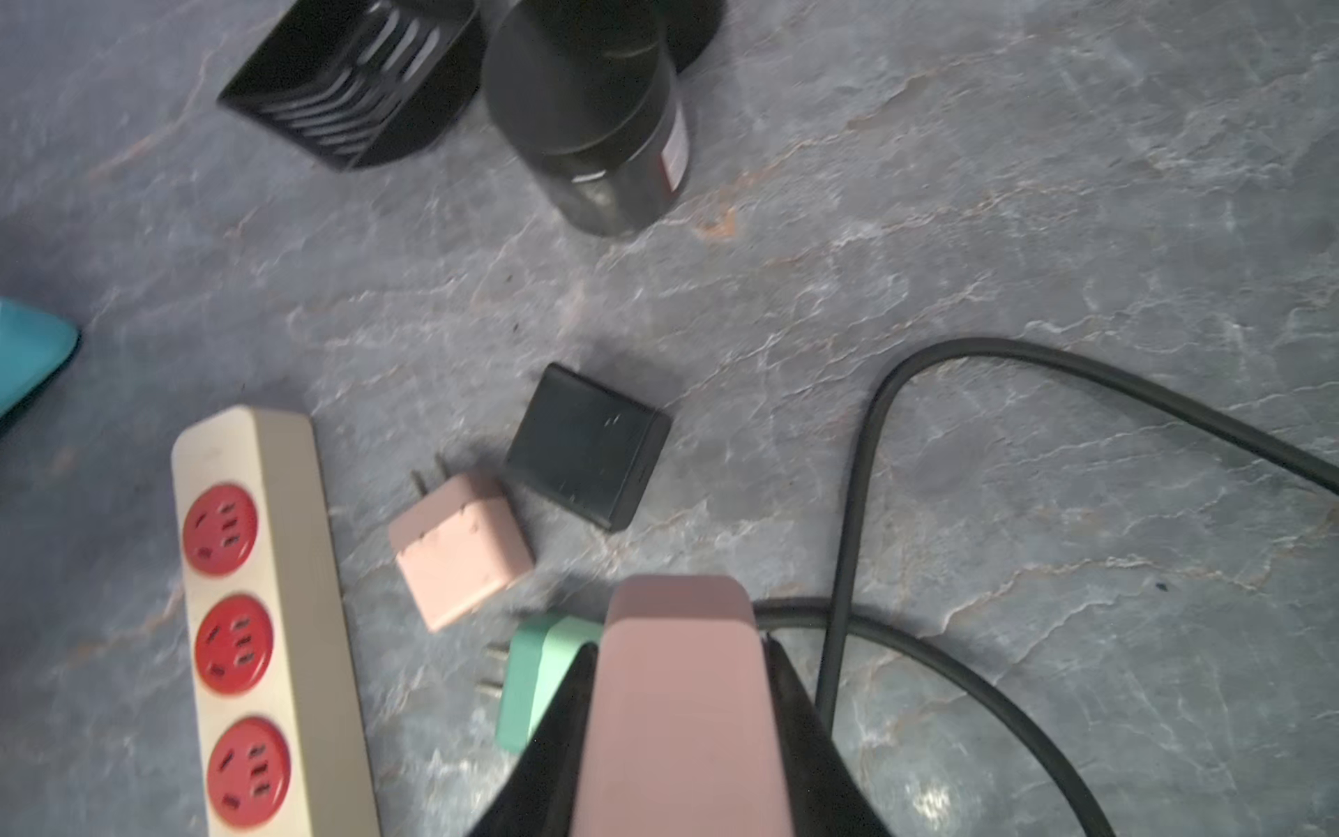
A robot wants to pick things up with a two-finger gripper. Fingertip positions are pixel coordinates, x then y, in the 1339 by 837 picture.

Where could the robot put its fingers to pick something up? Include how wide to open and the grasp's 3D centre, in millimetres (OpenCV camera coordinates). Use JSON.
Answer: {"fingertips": [[441, 472], [493, 637]], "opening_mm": 71, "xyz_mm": [-89, 58, 204]}

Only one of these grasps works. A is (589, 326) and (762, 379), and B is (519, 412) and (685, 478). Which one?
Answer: B

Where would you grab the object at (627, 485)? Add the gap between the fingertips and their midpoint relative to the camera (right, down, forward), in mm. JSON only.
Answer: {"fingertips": [[554, 526], [629, 370]], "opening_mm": 69, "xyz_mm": [-33, 15, 201]}

